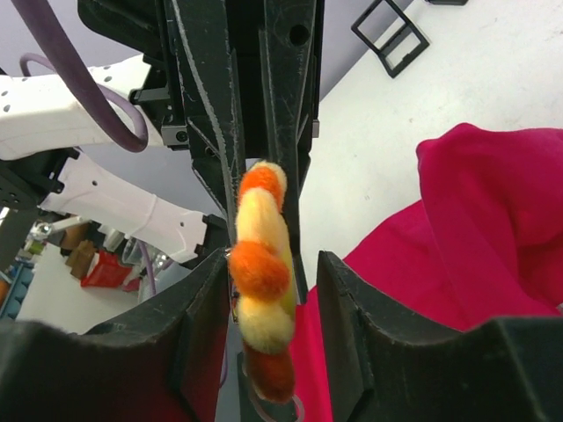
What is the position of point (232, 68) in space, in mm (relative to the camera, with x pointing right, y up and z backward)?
(-18, 52, -138)

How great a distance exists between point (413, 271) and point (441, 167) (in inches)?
6.64

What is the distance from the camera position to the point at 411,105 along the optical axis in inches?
20.68

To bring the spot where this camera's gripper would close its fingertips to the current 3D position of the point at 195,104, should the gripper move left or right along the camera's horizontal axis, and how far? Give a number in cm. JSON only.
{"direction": "left", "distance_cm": 3.6}

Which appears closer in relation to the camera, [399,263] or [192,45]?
[192,45]

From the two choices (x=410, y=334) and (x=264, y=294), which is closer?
(x=410, y=334)

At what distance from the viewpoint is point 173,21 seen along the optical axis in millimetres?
148

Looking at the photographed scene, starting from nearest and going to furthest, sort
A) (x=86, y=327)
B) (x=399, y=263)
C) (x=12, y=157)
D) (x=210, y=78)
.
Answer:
(x=210, y=78)
(x=12, y=157)
(x=399, y=263)
(x=86, y=327)

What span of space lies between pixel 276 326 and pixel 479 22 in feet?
1.78

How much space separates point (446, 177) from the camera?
0.28 meters

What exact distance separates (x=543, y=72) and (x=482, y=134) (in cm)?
19.2

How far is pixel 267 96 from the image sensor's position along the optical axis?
0.14 metres

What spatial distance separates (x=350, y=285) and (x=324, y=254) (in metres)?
0.03

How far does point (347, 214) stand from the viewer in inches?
21.26

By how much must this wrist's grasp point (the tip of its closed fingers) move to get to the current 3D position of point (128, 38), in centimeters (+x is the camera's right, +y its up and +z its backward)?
(-9.5, 12.9, -9.3)

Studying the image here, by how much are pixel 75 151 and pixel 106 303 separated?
2560mm

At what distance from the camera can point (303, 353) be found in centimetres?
48.1

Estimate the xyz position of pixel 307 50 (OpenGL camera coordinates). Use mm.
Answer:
(10, 60, -142)

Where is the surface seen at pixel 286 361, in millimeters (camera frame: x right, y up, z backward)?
(1, -38, -97)

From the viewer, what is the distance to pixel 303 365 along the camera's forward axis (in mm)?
472

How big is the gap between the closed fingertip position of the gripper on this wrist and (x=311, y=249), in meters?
0.43

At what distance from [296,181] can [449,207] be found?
7.33 inches

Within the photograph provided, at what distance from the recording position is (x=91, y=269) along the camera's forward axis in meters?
2.55

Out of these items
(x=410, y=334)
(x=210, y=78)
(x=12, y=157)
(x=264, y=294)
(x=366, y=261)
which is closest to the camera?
(x=410, y=334)

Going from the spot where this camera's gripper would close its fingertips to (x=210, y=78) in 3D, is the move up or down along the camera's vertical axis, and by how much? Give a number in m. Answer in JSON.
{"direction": "up", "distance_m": 0.065}

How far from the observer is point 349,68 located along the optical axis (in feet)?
2.30

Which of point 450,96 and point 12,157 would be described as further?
point 450,96
